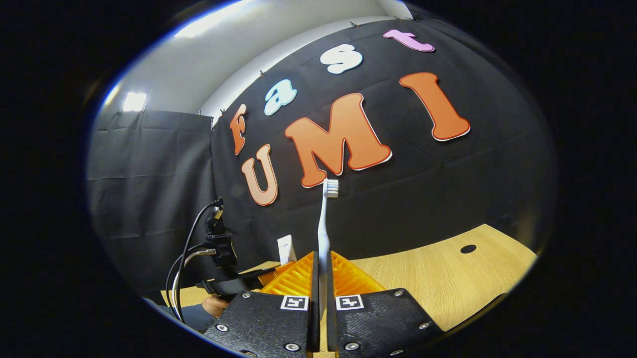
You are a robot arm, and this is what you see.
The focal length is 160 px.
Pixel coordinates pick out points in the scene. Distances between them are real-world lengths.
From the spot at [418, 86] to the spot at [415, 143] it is 9.2 in.
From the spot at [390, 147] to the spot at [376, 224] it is 10.9 in.
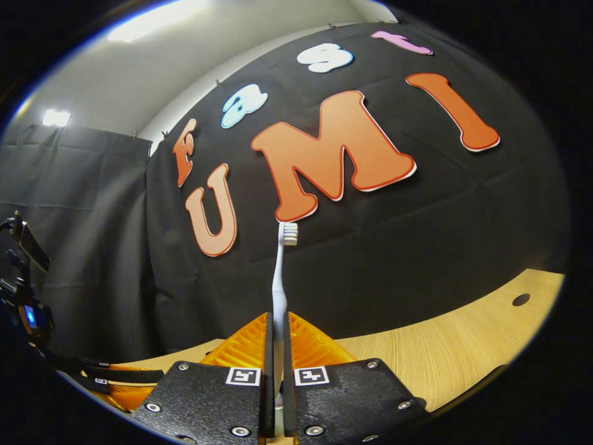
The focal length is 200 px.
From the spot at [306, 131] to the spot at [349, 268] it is 14.4 in.
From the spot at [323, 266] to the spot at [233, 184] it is 14.0 in.
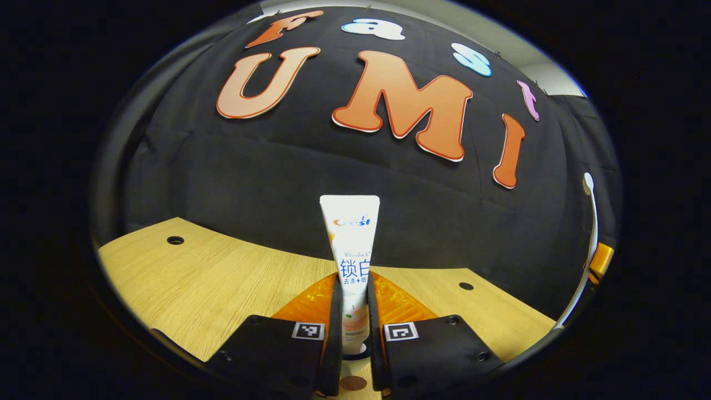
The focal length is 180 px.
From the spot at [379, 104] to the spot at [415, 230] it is 15.7 in.
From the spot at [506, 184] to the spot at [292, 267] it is 29.1 in.
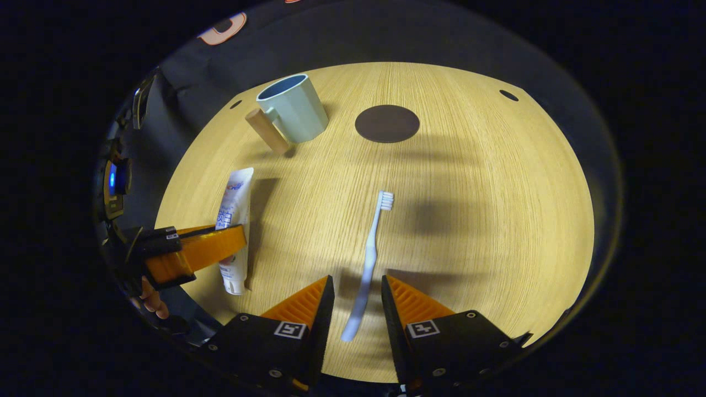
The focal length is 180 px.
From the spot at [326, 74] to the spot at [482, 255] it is 19.7 in.
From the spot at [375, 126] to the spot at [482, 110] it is 7.7 in.
